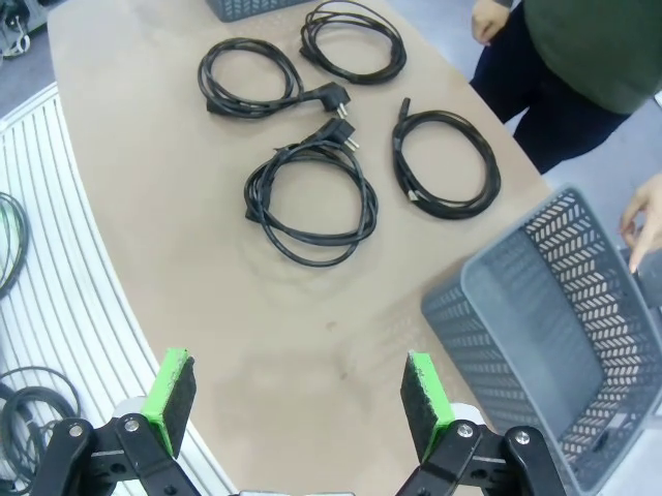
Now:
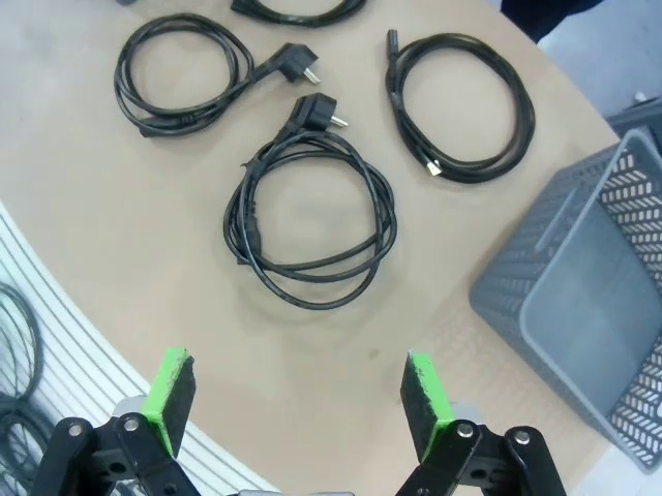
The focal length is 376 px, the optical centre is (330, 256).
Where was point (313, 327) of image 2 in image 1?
[287, 286]
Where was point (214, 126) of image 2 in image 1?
[262, 121]
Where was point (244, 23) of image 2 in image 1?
[305, 64]
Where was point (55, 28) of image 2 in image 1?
[161, 14]
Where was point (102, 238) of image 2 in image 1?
[141, 168]
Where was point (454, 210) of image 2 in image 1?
[422, 232]
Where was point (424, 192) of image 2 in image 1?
[401, 213]
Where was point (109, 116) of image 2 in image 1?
[183, 88]
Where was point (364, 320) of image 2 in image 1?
[330, 294]
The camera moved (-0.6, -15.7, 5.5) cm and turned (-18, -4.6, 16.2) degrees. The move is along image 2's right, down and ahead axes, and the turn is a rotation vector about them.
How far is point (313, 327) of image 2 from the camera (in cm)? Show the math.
Same point in image 1: (287, 286)
Lens distortion: small
With the camera's turn undone = (287, 286) rotated by (18, 4.6, -16.2) degrees = (310, 175)
Disparity in y = 175 - 327 = -152 px
Pixels from centre = 175 - 256 = -81 px
Depth = (focal length × move down - pixels from centre × move ahead) / disparity = (376 × (-15.7) - (-81) × 5.5) / (-152) = (-5903.2 - (-445.5)) / (-152) = -5457.7 / (-152) = 35.9 cm
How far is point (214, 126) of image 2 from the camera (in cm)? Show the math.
Same point in image 1: (262, 121)
Lens distortion: too large to triangulate
Depth ≈ 35.6 cm
